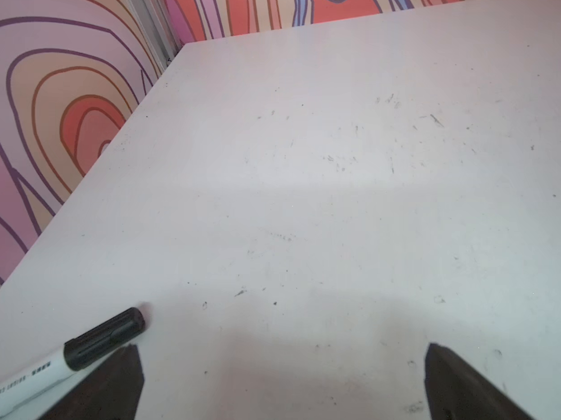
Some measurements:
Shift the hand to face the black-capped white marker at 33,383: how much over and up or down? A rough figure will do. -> 0.13 m to the left / 0.06 m down
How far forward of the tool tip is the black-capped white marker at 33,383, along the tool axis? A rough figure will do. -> approx. 0.03 m
